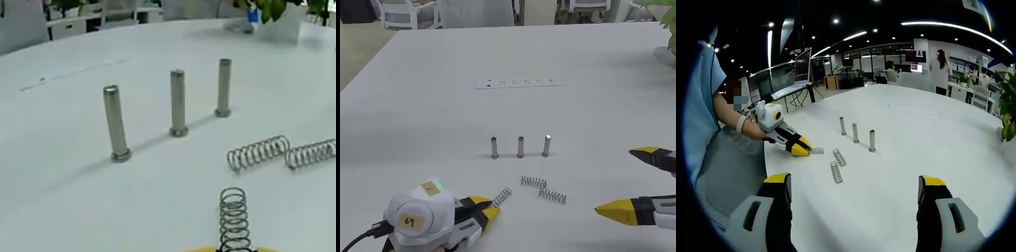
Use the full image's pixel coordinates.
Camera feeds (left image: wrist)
Report the depth value at the point at (x=268, y=70). (in inches) Digits only. 16.0
Camera-wise, the point at (x=124, y=217) or the pins at (x=178, y=102), which is closer? point at (x=124, y=217)
Would you say the point at (x=257, y=57) or the point at (x=178, y=38) is farther from the camera? point at (x=178, y=38)
Which is closer to where the photo was taken from, the point at (x=96, y=162) or the point at (x=122, y=6)? point at (x=96, y=162)
What is the distance between the camera and the point at (x=92, y=90) in inches? Digits only. 13.7
